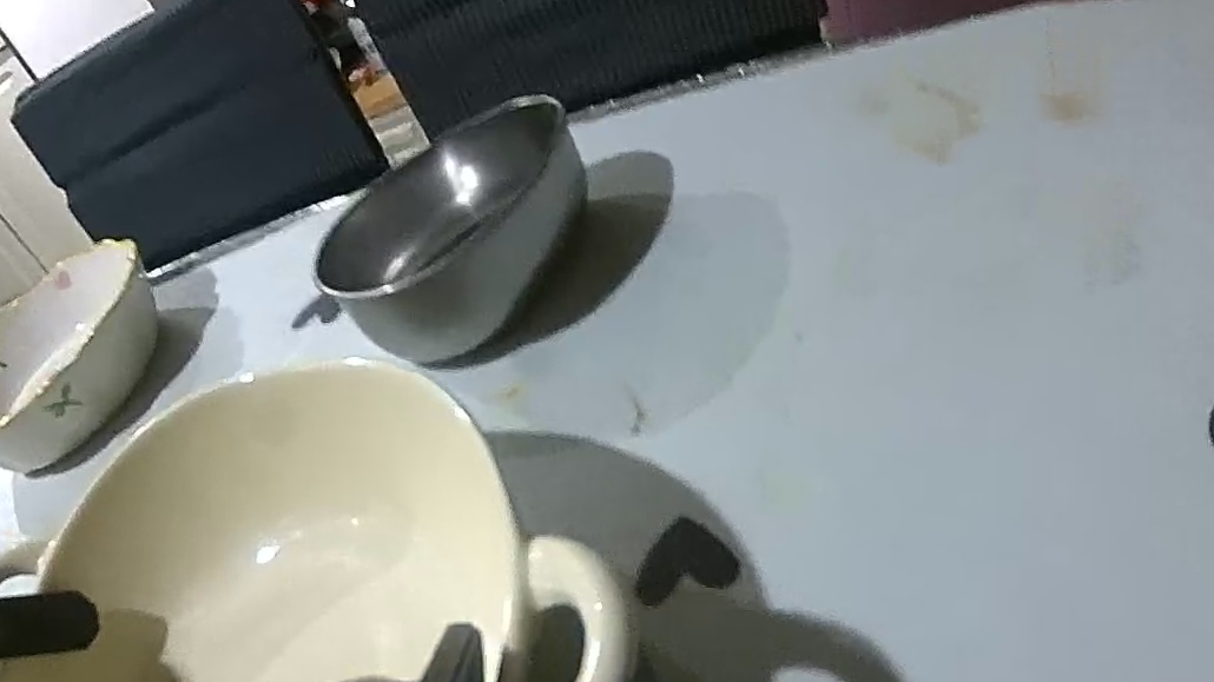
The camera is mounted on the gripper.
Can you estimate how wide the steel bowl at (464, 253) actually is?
10.0 cm
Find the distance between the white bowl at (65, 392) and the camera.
36.6 cm
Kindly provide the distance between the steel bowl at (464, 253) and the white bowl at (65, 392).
22.3 cm
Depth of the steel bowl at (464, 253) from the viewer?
27.3 cm
